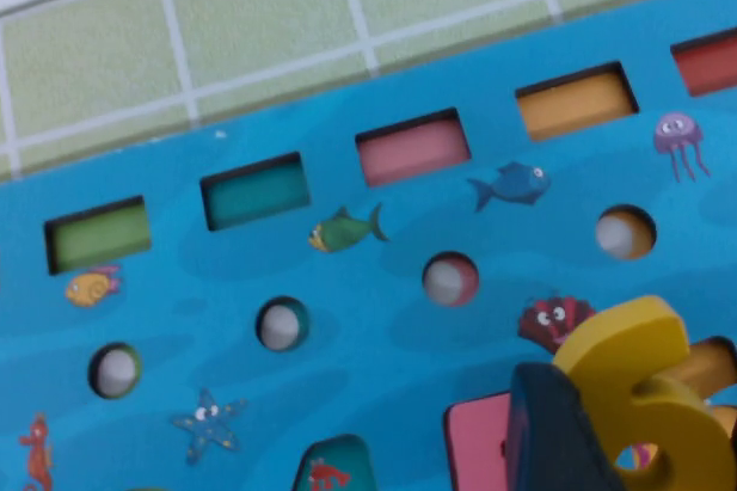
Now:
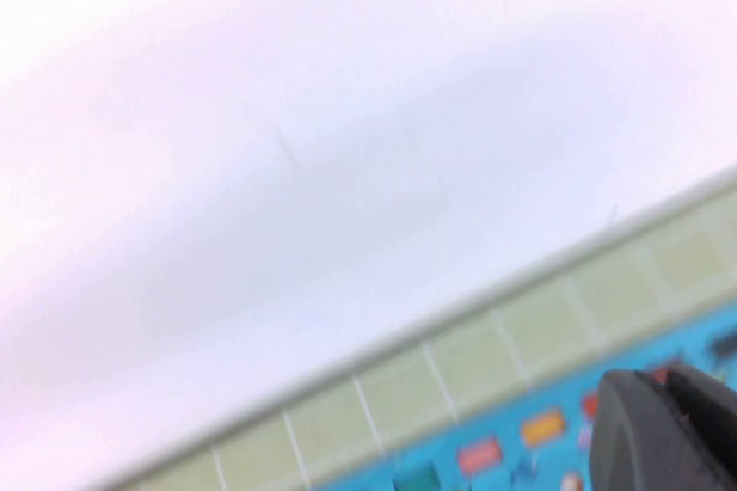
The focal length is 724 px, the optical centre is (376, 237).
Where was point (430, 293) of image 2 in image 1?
out of view
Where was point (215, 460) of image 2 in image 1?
out of view
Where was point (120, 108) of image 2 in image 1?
out of view
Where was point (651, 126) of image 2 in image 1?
out of view
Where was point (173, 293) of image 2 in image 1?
out of view
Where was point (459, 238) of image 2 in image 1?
out of view
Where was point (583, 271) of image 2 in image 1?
out of view
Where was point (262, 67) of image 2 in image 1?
out of view
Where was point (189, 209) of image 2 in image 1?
out of view
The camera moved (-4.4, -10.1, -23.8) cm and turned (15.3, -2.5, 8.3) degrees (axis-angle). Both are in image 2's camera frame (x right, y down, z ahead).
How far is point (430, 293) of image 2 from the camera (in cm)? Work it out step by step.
Match in image 1: out of view, so can't triangulate
Estimated depth ≈ 46.6 cm
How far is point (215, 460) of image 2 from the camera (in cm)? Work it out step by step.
Match in image 1: out of view, so can't triangulate
Estimated depth ≈ 45.5 cm
